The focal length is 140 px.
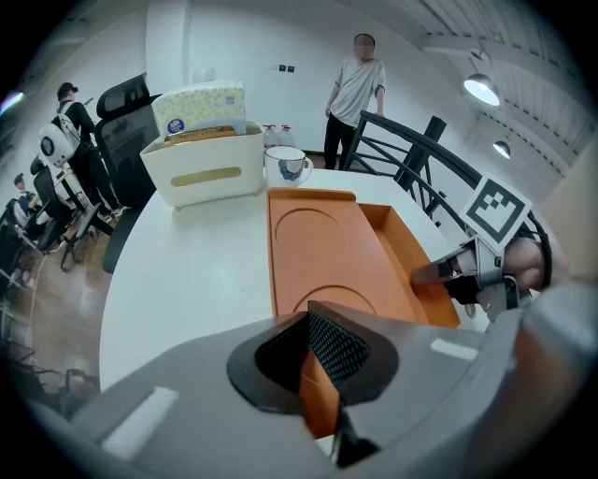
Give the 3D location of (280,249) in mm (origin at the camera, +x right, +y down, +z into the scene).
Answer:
(-21, 12, 139)

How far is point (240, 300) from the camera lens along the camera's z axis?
0.548 feet

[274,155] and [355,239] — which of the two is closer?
[355,239]

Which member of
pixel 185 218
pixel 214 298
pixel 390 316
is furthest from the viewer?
pixel 185 218

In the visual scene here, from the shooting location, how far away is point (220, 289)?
0.170m

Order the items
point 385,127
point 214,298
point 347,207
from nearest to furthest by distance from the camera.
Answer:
point 214,298 < point 347,207 < point 385,127

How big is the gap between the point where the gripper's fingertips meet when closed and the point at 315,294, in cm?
0.9

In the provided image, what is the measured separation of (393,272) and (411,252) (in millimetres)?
130

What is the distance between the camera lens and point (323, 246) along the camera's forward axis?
0.151 m

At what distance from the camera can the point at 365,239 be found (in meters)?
0.169

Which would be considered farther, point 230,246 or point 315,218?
point 230,246

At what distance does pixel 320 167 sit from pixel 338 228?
224.2 cm

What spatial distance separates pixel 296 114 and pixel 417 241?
2487mm

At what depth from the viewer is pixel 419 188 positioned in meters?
2.057

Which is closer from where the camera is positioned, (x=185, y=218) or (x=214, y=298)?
(x=214, y=298)

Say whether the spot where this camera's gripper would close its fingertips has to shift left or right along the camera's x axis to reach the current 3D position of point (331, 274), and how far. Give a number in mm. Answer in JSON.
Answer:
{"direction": "right", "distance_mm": 21}

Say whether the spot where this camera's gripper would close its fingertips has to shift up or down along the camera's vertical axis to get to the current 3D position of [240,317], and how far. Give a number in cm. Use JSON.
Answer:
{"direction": "down", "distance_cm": 4.7}

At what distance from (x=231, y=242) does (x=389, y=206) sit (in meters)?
0.310

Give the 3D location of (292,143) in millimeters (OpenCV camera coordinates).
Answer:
(-143, -1579, 2121)

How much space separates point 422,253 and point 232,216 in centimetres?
35.7

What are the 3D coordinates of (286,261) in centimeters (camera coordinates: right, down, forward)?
(-1.4, 2.3, 13.2)

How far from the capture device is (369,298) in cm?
12.1

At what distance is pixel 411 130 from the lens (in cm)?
62.2

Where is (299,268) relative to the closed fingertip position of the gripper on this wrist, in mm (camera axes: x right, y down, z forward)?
(-10, -25, 20)

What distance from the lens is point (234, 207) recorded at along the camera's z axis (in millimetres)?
265

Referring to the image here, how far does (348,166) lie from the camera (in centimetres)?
138.2

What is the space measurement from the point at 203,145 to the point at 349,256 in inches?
10.00
